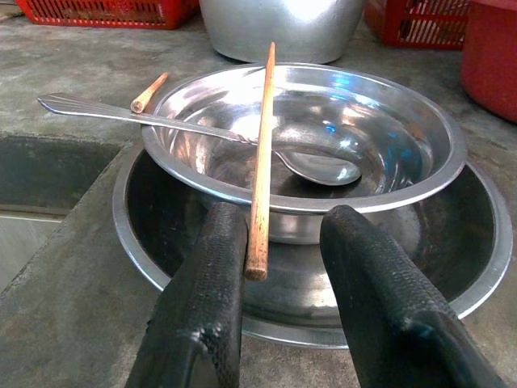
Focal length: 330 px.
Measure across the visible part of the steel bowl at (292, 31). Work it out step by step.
Actual span ≈ 17.3 cm
Edge pixels: (208, 31), (353, 31)
Span in the image = 353 - 208 = 145 px
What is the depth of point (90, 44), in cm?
42.1
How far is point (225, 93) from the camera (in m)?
0.211
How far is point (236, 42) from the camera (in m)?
0.374
